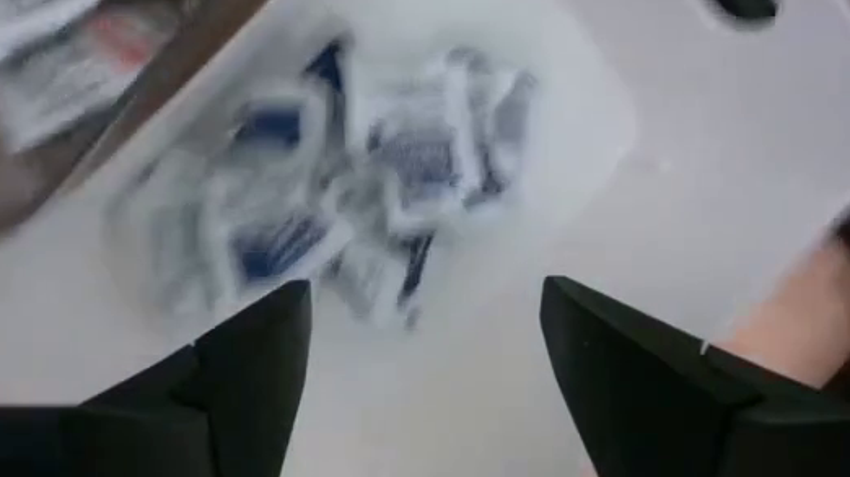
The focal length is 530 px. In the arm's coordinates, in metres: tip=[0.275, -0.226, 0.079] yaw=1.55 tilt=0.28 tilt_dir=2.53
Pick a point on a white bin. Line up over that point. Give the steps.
White bin: at (714, 124)
Spot straight below the gripper: (369, 236)
Error right in the image ~ 0.135 m
Error up in the image ~ 0.039 m
Image right, in the arm's axes = (cos(yaw), sin(yaw)) = (cos(1.55), sin(1.55)) = (0.021, 1.000)
Image up, in the arm's axes = (-sin(yaw), cos(yaw)) = (-1.000, 0.021)
Move = error right * image right + error up * image up = 0.135 * (0.021, 1.000) + 0.039 * (-1.000, 0.021) = (-0.036, 0.136) m
New position = tip + move = (0.275, -0.226) + (-0.036, 0.136) = (0.239, -0.090) m
Distance to move = sqrt((-0.036)**2 + 0.136**2) = 0.141 m
Lined up already (within 0.02 m)? 0.141 >= 0.02, so no
